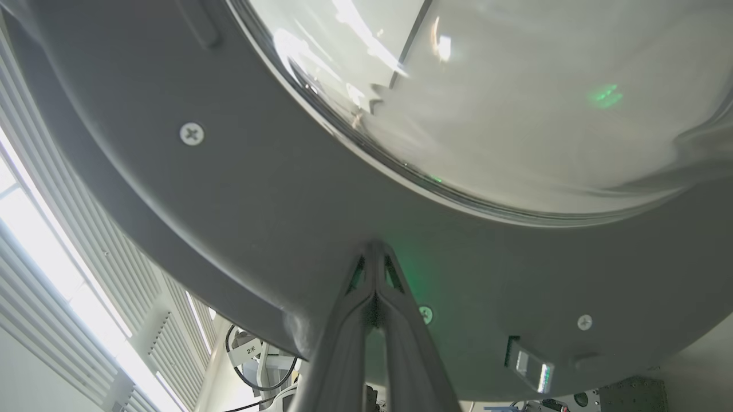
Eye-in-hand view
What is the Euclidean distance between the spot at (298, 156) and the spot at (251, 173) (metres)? 0.019m
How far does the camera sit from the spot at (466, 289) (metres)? 0.125m
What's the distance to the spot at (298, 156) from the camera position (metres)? 0.110m
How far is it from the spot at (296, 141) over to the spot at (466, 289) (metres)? 0.097m
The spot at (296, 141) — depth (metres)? 0.110m
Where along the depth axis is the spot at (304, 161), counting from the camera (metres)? 0.111m
